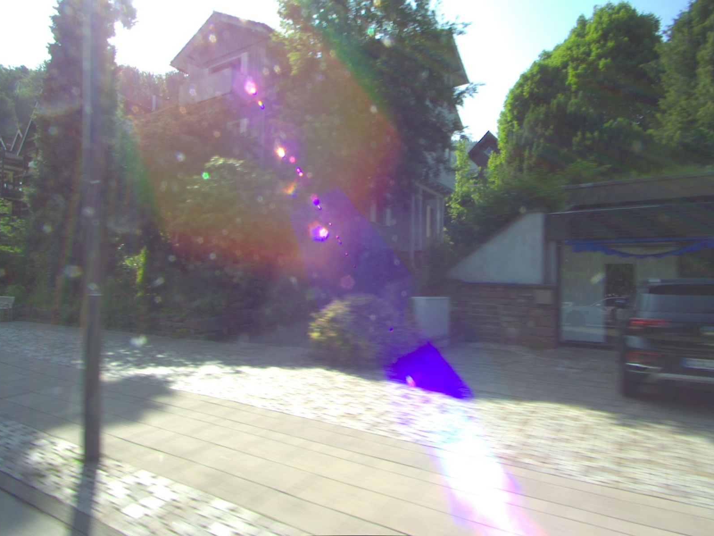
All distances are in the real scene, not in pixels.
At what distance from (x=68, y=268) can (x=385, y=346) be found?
1540 cm

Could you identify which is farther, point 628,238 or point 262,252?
point 262,252

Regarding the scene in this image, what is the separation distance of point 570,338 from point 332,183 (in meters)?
8.75

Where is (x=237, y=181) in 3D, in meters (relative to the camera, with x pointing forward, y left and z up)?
(12.18, 3.32, 2.30)

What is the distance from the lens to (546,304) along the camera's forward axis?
32.8 ft

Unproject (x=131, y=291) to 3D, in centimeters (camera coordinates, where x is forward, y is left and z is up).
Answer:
(1392, 715, -74)

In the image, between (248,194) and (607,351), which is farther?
(248,194)

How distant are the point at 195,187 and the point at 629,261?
447 inches

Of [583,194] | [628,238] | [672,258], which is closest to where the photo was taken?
[628,238]

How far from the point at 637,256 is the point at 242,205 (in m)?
10.1

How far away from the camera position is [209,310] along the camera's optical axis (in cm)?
1098

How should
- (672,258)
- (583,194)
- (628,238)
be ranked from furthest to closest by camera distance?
1. (583,194)
2. (672,258)
3. (628,238)

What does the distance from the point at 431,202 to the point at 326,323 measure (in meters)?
19.2

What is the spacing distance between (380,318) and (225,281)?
556 centimetres

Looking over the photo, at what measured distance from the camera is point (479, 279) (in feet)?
36.9

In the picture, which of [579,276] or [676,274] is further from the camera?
[579,276]

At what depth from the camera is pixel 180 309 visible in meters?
11.9

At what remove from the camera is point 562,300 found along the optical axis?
11046 mm

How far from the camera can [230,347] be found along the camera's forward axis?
365 inches

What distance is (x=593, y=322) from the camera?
11235mm

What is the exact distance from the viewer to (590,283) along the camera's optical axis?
11.3 metres

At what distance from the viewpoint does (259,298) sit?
460 inches

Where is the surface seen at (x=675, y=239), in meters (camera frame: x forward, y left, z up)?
(9.16, -6.67, 0.57)
